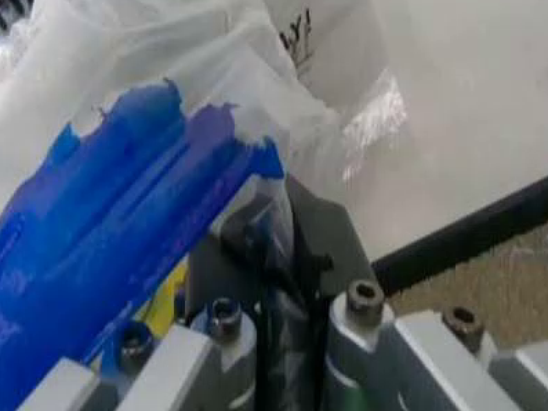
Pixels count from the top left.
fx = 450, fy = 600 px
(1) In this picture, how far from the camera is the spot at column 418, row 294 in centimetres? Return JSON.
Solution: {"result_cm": 57.4}
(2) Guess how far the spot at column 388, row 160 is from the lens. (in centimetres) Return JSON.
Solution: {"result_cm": 49.2}
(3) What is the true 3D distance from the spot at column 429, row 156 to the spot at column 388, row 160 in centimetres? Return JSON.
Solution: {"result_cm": 4.4}
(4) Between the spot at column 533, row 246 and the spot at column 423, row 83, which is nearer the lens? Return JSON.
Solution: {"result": "spot at column 423, row 83"}
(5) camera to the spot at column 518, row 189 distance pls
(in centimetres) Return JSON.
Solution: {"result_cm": 54.3}
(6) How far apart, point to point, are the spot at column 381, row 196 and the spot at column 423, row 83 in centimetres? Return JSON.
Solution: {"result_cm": 10.5}
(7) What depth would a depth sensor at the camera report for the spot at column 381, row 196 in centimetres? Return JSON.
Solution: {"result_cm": 51.5}
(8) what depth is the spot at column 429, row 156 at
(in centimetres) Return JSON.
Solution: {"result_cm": 49.9}
